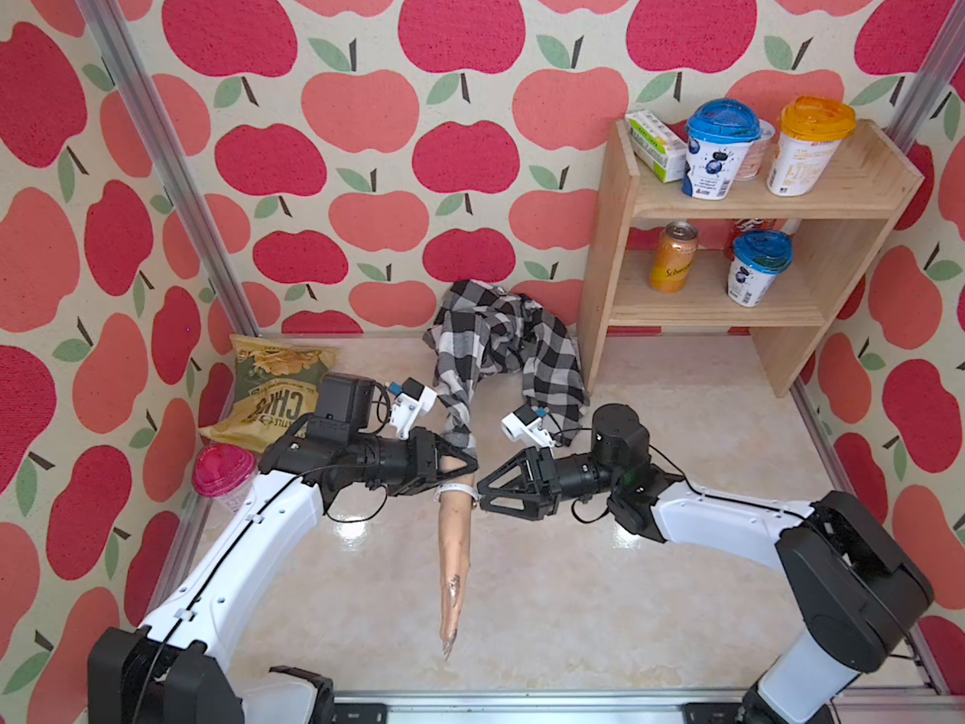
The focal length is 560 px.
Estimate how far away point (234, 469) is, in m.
0.892
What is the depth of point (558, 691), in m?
0.801
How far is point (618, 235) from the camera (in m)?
0.834
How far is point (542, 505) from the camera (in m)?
0.726
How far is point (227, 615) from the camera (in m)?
0.440
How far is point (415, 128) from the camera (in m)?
0.932
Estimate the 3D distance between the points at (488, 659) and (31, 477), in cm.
64.0
